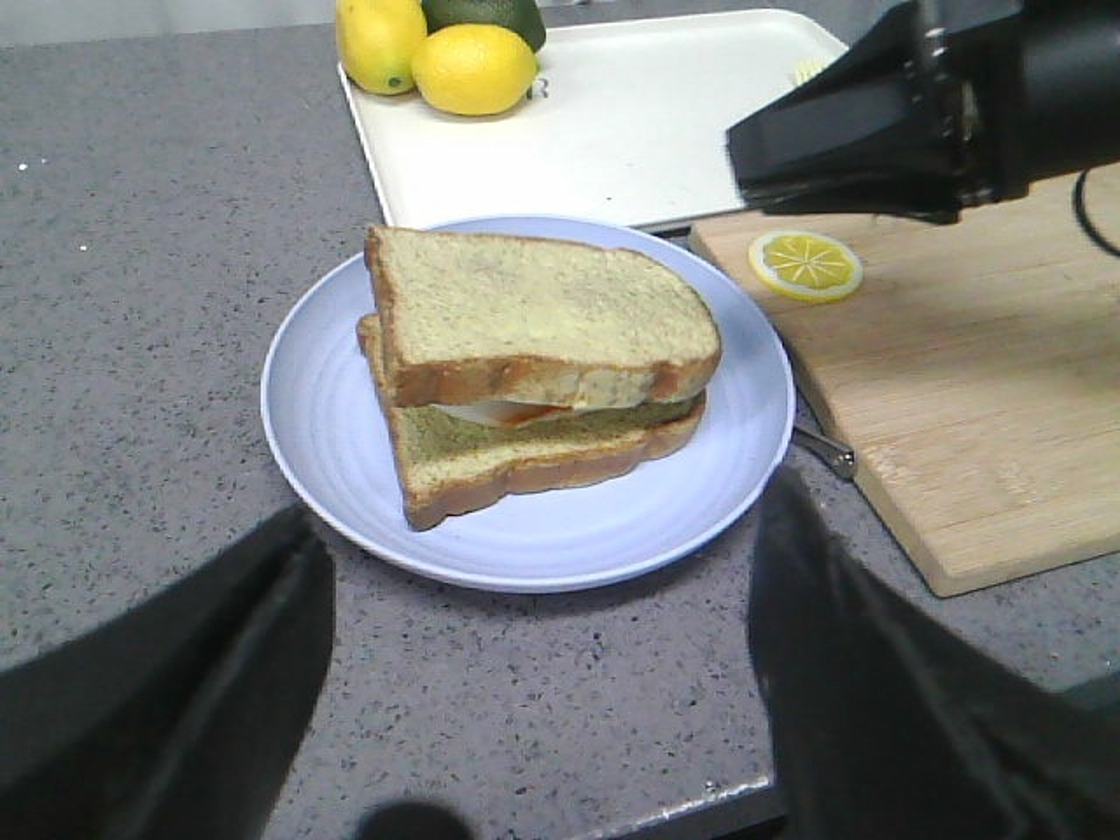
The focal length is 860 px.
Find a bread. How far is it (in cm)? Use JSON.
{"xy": [492, 315], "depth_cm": 33.1}
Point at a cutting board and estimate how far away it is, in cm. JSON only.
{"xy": [966, 371], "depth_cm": 40.7}
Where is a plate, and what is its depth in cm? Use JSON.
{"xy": [557, 541], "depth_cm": 33.1}
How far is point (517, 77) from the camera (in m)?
0.562
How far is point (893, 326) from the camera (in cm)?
43.1
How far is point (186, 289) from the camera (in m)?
0.439
